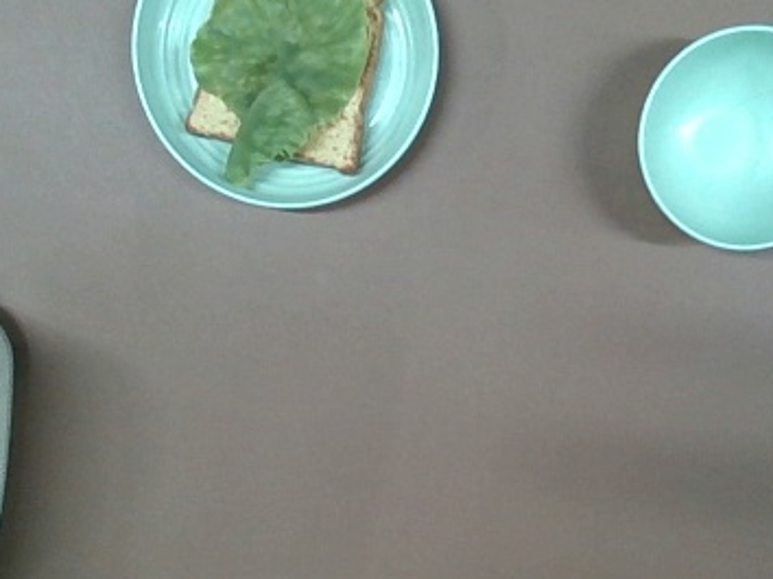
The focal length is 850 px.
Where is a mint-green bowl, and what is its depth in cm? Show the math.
Position in the image: (750, 119)
Edges: (748, 27), (748, 250)
Apparent size = 250 - 27 = 223 px
Physical size ≈ 13.6 cm
Depth = focal length · physical size / apparent size = 850 · 13.6 / 223 = 51.8 cm
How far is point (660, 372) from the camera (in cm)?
59.2
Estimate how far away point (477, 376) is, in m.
0.596
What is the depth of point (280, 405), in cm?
60.3
